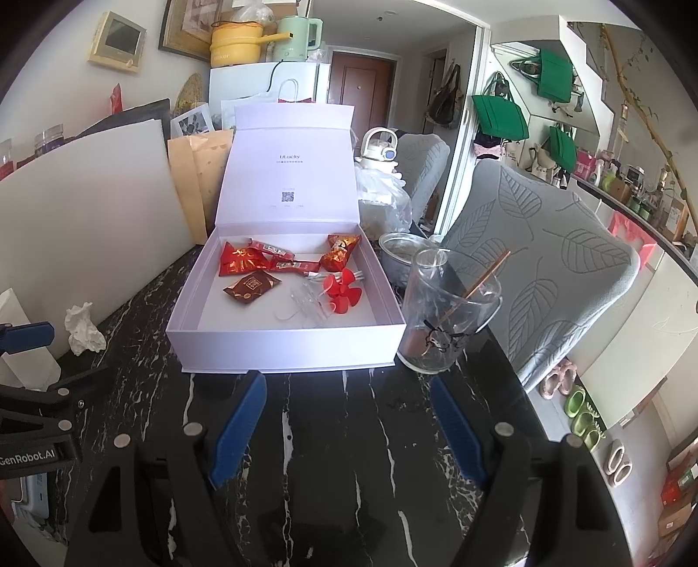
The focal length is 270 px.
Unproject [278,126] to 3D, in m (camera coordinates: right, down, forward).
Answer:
(-0.131, -0.336, 0.424)

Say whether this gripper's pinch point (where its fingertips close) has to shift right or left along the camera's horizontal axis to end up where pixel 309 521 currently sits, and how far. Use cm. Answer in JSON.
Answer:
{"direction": "left", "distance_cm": 3.0}

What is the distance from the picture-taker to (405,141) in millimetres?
824

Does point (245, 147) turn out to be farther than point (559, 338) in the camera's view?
Yes

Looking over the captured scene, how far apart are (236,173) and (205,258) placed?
172 millimetres

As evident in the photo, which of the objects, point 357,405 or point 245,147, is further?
point 245,147

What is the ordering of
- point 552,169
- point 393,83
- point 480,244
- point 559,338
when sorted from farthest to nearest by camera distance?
point 393,83, point 552,169, point 480,244, point 559,338

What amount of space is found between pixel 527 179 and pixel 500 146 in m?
1.533

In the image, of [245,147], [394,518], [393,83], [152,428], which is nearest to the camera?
[394,518]

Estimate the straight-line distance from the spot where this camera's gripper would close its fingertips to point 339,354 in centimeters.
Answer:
12.2

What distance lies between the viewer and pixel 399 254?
1.381 feet

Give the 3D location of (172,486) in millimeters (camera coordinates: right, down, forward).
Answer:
(-43, 45, 43)

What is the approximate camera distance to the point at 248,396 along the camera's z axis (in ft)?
0.305

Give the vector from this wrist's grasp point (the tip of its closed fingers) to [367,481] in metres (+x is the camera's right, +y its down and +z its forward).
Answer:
(0.015, 0.108, 0.051)

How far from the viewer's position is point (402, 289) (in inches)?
15.02

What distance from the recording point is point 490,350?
12.03 inches

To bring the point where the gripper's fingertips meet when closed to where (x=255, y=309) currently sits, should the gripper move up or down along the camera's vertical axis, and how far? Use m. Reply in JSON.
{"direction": "up", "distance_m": 0.027}

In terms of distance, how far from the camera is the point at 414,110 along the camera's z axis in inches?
105.70

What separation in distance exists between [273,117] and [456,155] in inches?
71.39

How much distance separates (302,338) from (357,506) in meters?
0.149

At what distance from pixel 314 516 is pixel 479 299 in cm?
24.1

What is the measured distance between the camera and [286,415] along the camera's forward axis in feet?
0.719

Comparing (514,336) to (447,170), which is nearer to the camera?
(514,336)

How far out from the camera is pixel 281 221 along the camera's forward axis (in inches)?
14.96

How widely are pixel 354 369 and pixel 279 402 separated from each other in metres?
0.083

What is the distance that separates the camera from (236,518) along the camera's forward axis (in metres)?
0.140

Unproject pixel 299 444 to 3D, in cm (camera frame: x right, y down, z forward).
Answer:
(-4.0, 12.0, 20.0)
